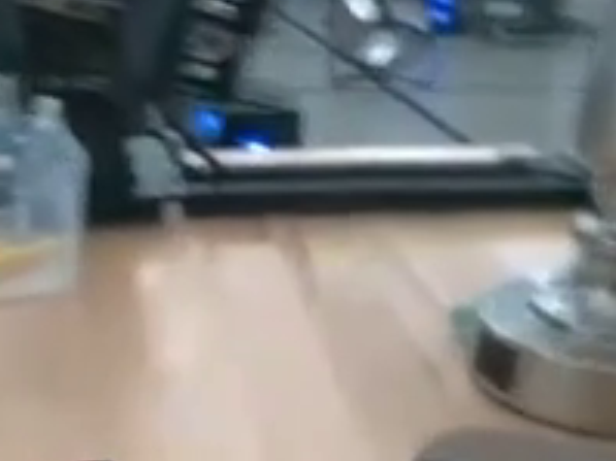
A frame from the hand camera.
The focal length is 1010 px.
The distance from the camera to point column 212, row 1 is 454mm.
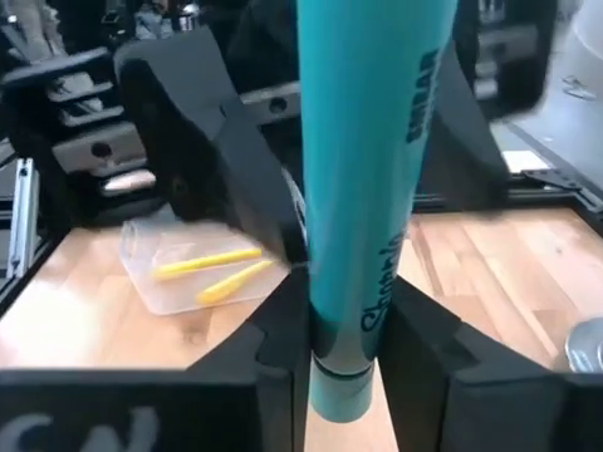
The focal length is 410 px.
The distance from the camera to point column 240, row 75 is 143mm.
